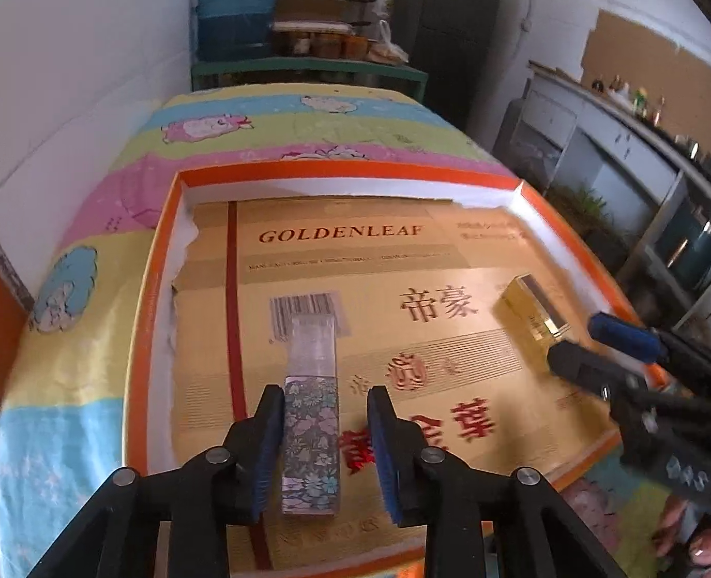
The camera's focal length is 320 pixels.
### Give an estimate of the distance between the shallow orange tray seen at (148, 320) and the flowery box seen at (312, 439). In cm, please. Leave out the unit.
8.6

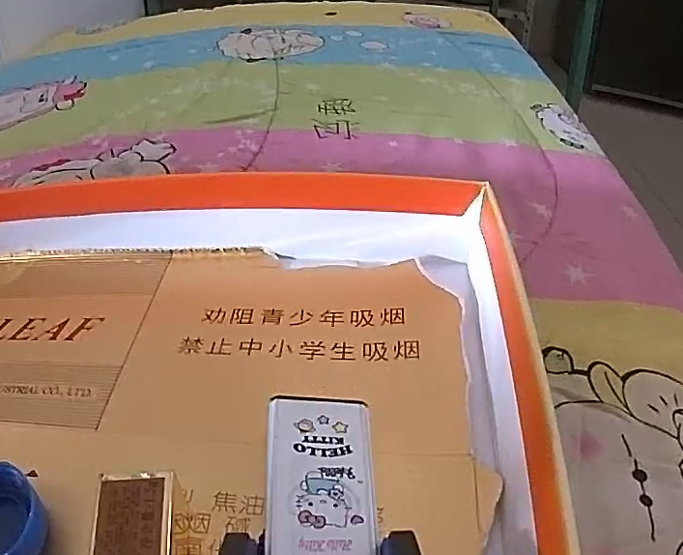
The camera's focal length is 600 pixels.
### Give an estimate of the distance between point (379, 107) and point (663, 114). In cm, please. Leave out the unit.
199.4

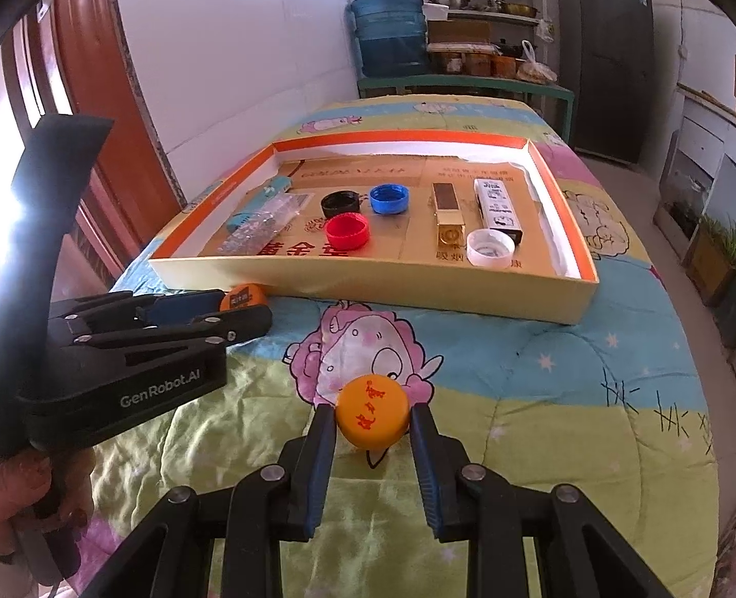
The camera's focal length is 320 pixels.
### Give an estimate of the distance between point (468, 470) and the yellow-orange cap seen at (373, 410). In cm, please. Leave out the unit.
4.9

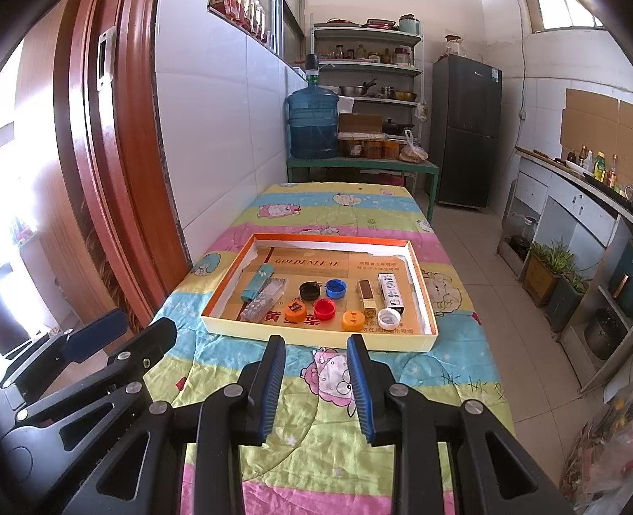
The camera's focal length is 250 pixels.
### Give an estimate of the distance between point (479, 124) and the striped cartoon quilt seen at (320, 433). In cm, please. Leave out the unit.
251.2

